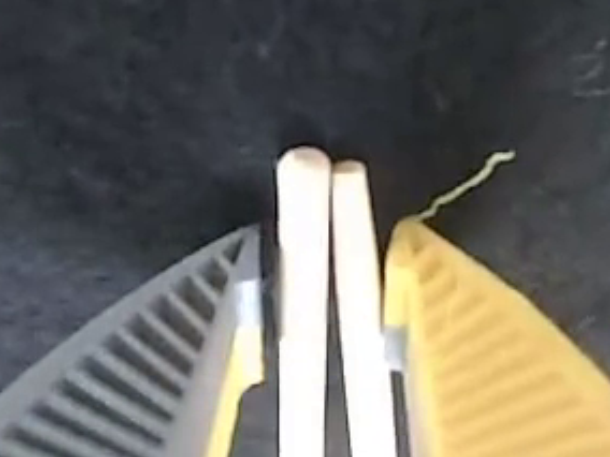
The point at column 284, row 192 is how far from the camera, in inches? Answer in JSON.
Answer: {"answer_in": 4.5}
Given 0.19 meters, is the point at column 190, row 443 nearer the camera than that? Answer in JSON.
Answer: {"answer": true}
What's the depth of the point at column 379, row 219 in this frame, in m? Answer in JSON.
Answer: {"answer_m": 0.118}
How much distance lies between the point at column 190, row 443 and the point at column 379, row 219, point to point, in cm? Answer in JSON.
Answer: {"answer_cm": 3.6}
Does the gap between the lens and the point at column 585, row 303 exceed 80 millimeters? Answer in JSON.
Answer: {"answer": true}
